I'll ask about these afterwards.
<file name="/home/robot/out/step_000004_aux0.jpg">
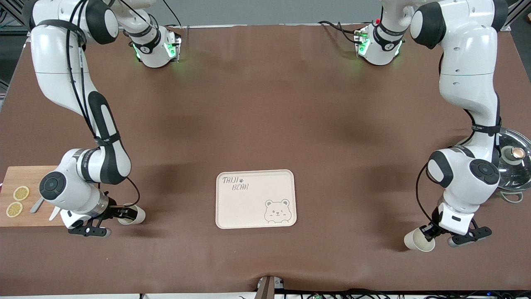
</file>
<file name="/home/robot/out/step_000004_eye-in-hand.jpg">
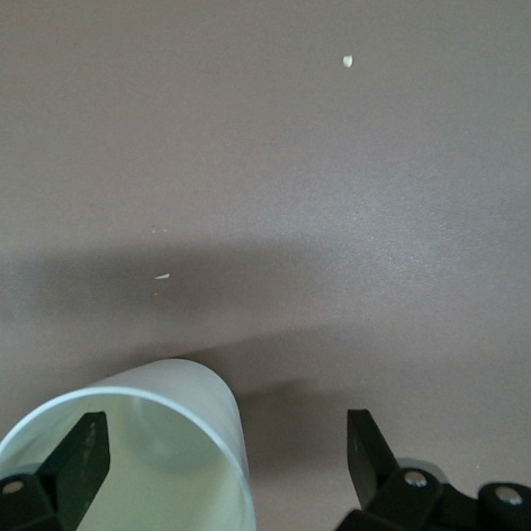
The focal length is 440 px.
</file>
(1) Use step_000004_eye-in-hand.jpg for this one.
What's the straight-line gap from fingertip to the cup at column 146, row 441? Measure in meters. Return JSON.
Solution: {"estimate_m": 0.056}
